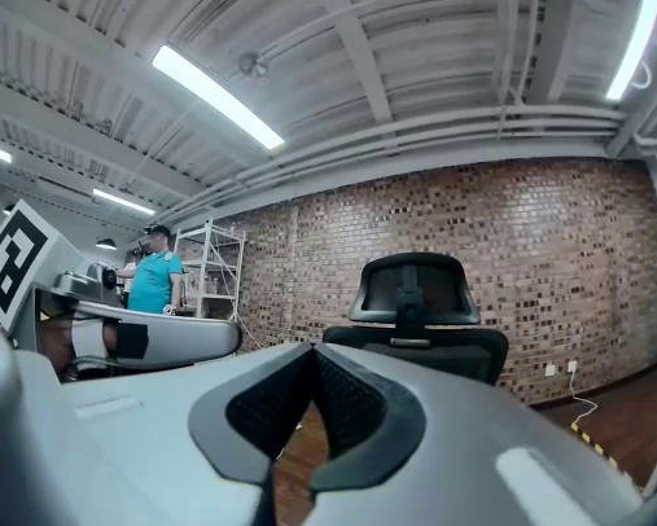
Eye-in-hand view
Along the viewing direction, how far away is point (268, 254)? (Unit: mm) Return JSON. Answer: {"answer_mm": 2451}
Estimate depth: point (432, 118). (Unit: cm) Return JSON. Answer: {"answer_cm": 130.1}
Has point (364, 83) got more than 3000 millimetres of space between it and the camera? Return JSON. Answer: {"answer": false}
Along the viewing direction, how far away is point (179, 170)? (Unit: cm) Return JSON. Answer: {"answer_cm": 250.0}
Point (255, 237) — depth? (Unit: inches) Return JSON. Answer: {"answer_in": 102.9}
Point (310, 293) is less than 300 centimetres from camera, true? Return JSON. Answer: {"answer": true}
